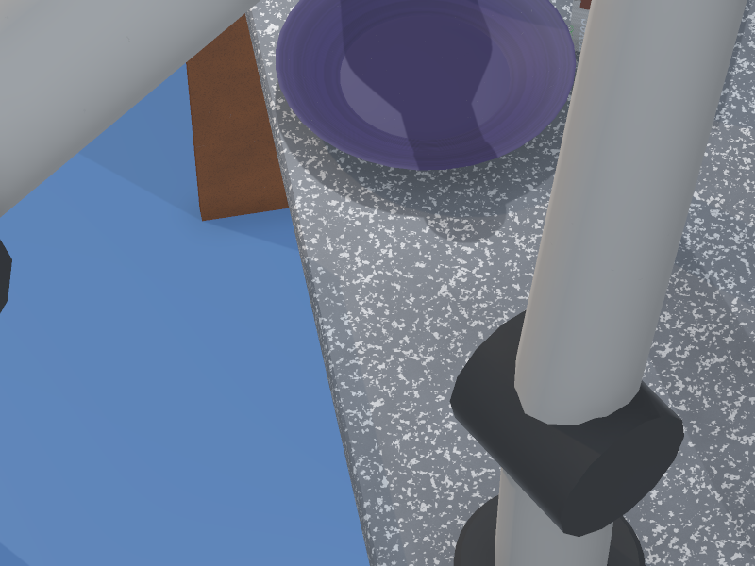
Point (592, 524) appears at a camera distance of 123 cm.
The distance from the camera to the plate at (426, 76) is 164 cm.
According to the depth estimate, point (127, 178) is 267 cm from the camera.
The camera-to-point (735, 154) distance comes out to 160 cm.
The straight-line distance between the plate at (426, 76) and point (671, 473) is 37 cm.
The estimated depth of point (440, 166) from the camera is 156 cm.
